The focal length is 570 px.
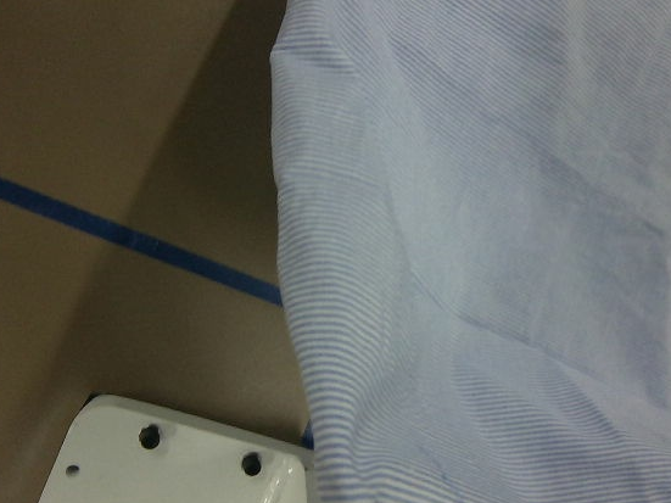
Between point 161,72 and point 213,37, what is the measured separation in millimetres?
31

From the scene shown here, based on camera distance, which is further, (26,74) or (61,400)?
(61,400)

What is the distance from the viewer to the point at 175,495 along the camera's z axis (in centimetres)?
28.5

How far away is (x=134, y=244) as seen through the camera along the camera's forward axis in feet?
0.926

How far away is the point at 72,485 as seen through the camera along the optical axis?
272 mm

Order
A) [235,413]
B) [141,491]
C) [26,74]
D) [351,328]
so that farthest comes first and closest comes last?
[235,413]
[141,491]
[26,74]
[351,328]

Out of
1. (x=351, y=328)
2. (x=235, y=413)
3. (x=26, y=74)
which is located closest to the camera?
(x=351, y=328)

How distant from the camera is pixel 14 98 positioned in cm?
25.9

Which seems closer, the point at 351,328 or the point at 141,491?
the point at 351,328

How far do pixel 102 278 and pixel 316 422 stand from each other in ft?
0.526

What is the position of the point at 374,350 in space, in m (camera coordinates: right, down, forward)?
(0.013, 0.034, 0.195)

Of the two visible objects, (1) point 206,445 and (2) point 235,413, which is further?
(2) point 235,413

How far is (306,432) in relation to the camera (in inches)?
12.85

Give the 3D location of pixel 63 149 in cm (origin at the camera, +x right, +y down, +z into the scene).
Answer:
(-13.2, -5.0, 27.0)

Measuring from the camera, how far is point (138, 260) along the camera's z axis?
28.4 centimetres

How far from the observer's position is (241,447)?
11.50 inches

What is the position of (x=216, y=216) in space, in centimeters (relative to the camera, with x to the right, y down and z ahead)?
(-6.3, -1.9, 29.6)

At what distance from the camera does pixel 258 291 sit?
30.6 cm

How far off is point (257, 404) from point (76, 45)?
0.206 meters

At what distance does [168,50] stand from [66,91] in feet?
0.173

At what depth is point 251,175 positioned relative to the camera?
0.974 ft

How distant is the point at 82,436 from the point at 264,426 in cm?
9.6

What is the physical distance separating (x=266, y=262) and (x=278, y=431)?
98 millimetres
